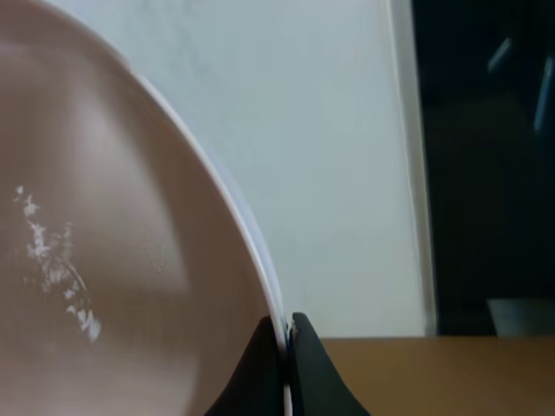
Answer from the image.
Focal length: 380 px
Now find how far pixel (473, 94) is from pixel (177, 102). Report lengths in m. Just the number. 0.353
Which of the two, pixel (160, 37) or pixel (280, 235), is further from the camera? pixel (280, 235)
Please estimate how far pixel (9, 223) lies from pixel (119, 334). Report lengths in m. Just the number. 0.056
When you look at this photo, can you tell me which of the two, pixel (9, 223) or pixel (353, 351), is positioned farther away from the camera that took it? pixel (353, 351)
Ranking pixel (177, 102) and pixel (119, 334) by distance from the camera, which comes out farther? pixel (177, 102)
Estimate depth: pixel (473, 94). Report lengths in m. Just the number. 0.439
